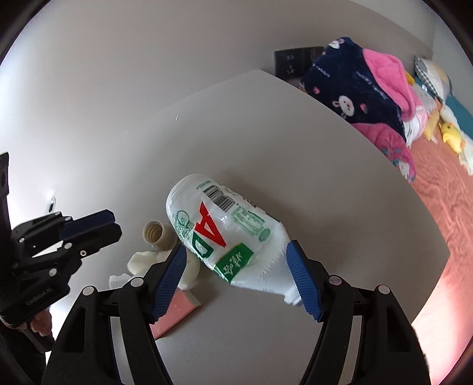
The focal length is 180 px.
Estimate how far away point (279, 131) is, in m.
0.23
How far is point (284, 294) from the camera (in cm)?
11.5
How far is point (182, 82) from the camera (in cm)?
28.2
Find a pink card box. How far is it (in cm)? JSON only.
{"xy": [177, 311], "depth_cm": 12.8}
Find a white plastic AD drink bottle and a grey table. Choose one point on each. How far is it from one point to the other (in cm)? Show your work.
White plastic AD drink bottle: at (220, 229), depth ≈ 14.1 cm
Grey table: at (325, 165), depth ≈ 19.0 cm
Difference in the image plane ≈ 13.1 cm
Depth difference = 19.0 - 14.1 = 4.9 cm
Distance = √(difference in the image plane² + depth difference²) = √(13.1² + 4.9²) = 14.0 cm
